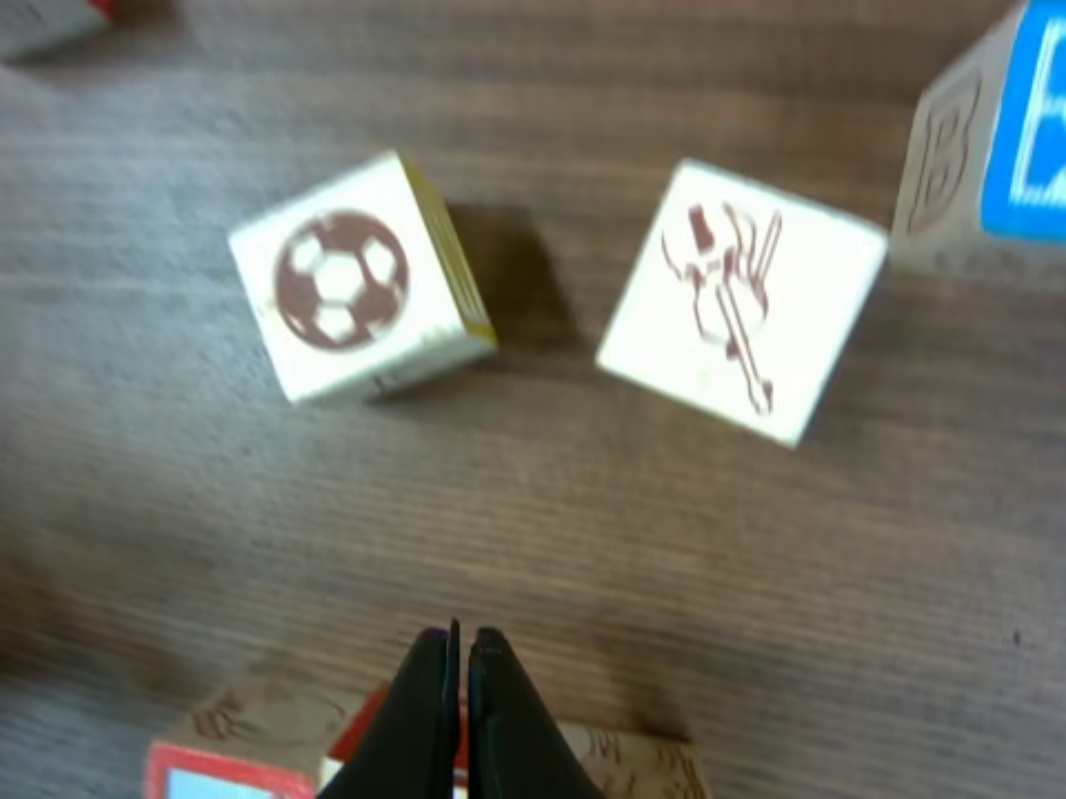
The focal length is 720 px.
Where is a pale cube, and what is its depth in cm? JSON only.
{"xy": [636, 764], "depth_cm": 11.9}
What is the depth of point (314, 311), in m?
0.11
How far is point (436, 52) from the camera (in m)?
0.13
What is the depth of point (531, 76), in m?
0.13
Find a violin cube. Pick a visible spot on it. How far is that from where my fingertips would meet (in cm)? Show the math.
Where the fingertips would meet: at (459, 662), depth: about 9.5 cm
Violin cube: at (740, 300), depth: about 9.6 cm
Forward = object depth - fingertip depth = 9.6 - 9.5 = 0.1 cm
Right of the fingertips: about 3.7 cm
Down from the fingertips: about -4.8 cm
Straight-line distance = sqrt(forward^2 + right^2 + down^2) = sqrt(0.1^2 + 3.7^2 + (-4.8)^2) = 6.1 cm
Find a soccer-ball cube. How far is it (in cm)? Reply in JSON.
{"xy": [354, 276], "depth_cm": 10.7}
